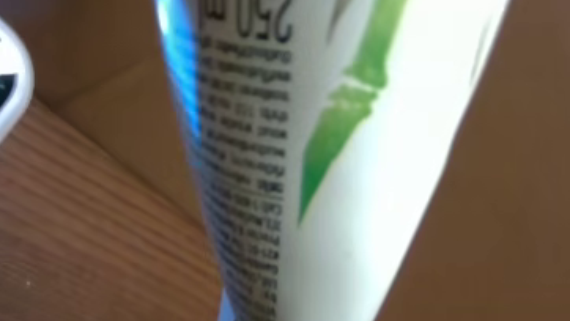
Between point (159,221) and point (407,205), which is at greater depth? point (159,221)
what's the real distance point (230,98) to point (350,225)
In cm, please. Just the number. 2.1
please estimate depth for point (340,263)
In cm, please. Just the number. 6.3
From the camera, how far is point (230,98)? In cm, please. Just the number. 5.5
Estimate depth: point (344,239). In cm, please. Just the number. 6.2
